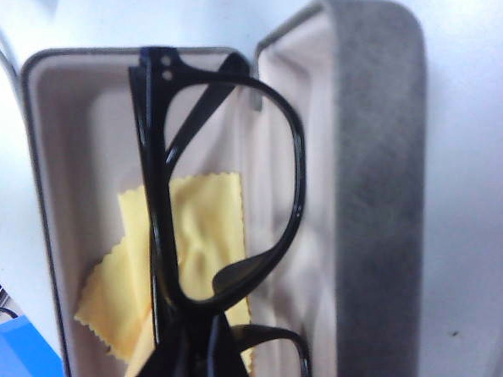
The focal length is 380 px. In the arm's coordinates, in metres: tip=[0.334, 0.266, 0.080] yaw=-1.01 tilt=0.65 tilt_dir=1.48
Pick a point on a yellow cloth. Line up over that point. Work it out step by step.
Yellow cloth: at (114, 305)
Spot straight below the gripper: (266, 272)
Gap right in the picture ≈ -0.059 m
Gap up in the picture ≈ -0.024 m
Picture right, in the arm's axes = (cos(yaw), sin(yaw)) = (cos(-1.01), sin(-1.01)) = (0.532, -0.847)
Picture up, in the arm's axes = (-sin(yaw), cos(yaw)) = (0.847, 0.532)
Move = gap right × picture right + gap up × picture up = -0.059 × (0.532, -0.847) + (-0.024) × (0.847, 0.532) = (-0.052, 0.037) m
New position = tip + move = (0.334, 0.266) + (-0.052, 0.037) = (0.282, 0.303) m
Length of the move = √((-0.052)² + 0.037²) = 0.064 m
Lined up to begin with (within 0.02 m)? 0.064 ≥ 0.02, so no
